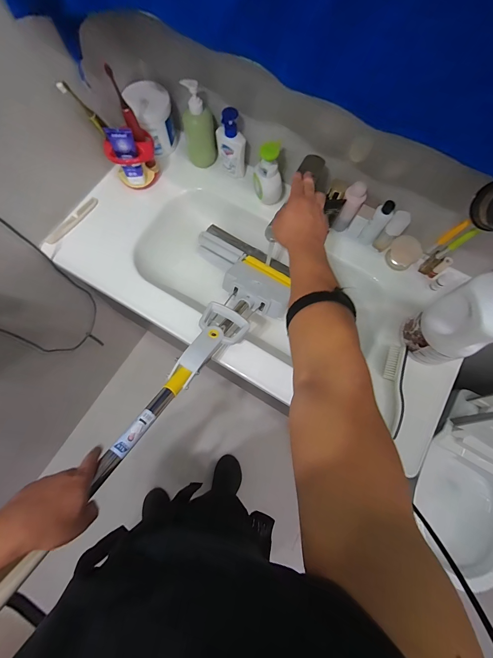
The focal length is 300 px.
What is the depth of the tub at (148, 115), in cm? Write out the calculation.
Edge pixels: (133, 82), (173, 150)
Real size ~ 20.3 cm
Apparent size = sqrt((173 - 133)**2 + (150 - 82)**2) = 79 px
Depth = focal length * real size / apparent size = 300 * 20.3 / 79 = 77.1 cm
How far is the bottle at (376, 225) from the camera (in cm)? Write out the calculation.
Edge pixels: (392, 200), (362, 243)
Real size ~ 12.2 cm
Apparent size = sqrt((392 - 362)**2 + (243 - 200)**2) = 52 px
Depth = focal length * real size / apparent size = 300 * 12.2 / 52 = 70.4 cm
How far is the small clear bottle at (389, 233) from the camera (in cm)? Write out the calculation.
Edge pixels: (407, 211), (378, 251)
Real size ~ 11.6 cm
Apparent size = sqrt((407 - 378)**2 + (251 - 211)**2) = 49 px
Depth = focal length * real size / apparent size = 300 * 11.6 / 49 = 71.0 cm
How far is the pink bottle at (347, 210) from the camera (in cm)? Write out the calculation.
Edge pixels: (361, 181), (339, 232)
Real size ~ 12.9 cm
Apparent size = sqrt((361 - 339)**2 + (232 - 181)**2) = 56 px
Depth = focal length * real size / apparent size = 300 * 12.9 / 56 = 69.1 cm
